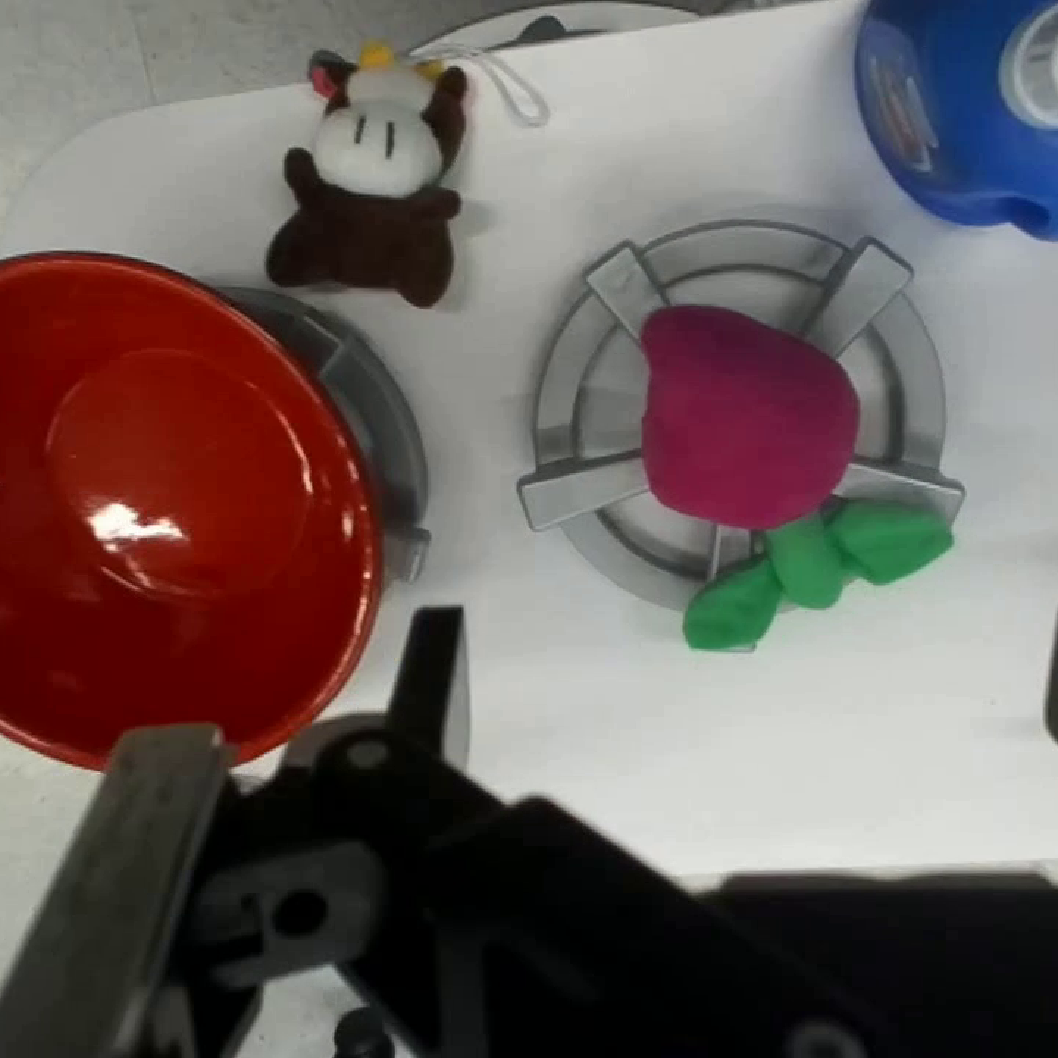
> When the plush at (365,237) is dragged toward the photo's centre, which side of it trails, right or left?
left
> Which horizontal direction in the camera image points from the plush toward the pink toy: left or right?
right
